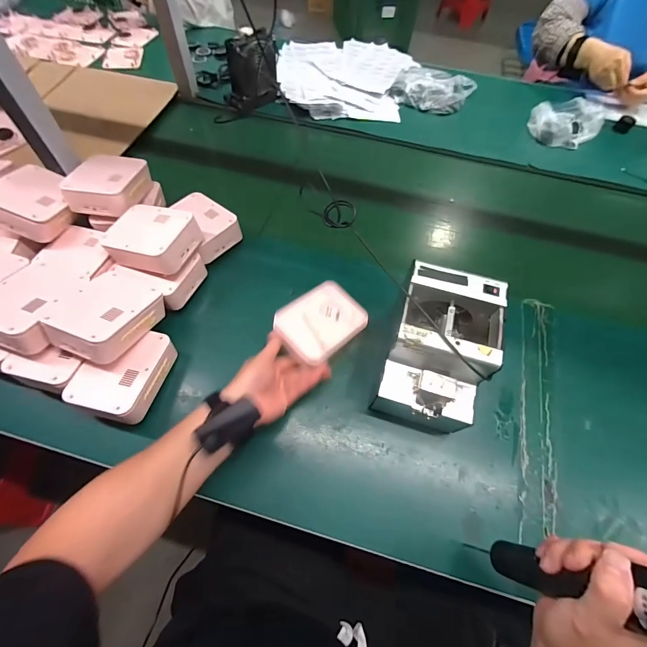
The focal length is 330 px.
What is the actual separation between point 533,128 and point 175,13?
885mm

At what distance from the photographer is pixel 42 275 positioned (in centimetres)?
48.4

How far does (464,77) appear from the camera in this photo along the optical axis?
2.971ft

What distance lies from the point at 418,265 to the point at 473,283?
2.85 inches

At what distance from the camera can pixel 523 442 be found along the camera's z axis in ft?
1.586

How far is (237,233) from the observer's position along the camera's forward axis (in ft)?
2.003

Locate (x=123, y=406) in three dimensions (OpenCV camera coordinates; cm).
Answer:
(-26.2, 10.9, 43.9)

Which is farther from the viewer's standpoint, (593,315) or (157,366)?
(593,315)

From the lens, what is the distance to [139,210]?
0.537m

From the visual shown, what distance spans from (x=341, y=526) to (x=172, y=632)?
11.19 inches

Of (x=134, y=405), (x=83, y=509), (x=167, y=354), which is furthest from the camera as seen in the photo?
(x=167, y=354)

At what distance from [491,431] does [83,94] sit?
107.4 centimetres

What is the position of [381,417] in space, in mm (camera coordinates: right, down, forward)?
(88, 142, 505)

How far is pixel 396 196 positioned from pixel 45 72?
0.932 metres

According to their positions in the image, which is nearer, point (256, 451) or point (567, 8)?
point (256, 451)

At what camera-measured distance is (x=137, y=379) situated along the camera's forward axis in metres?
0.460

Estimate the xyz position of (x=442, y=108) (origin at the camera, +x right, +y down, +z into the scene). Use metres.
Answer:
(0.314, -0.566, 0.881)

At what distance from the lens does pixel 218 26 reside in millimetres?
1084

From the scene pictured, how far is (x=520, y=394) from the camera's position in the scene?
20.40 inches

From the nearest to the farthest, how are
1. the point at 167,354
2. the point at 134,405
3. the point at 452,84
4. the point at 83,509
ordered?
the point at 83,509
the point at 134,405
the point at 167,354
the point at 452,84

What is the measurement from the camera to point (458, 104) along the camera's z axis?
0.893m

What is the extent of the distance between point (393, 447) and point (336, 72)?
3.198ft

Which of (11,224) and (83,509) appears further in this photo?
(11,224)
